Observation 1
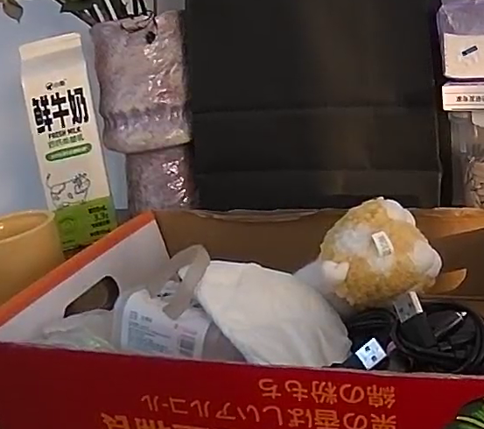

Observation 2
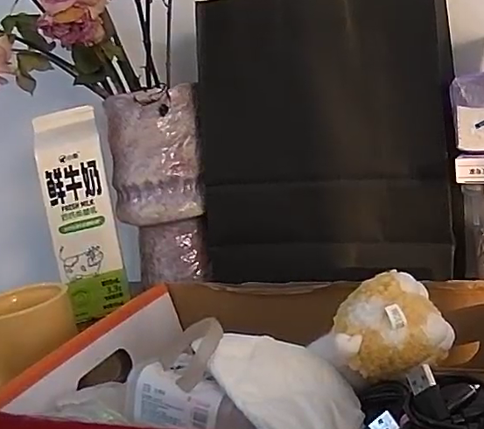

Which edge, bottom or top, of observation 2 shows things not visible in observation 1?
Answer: Top
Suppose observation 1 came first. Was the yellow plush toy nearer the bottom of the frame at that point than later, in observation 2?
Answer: No
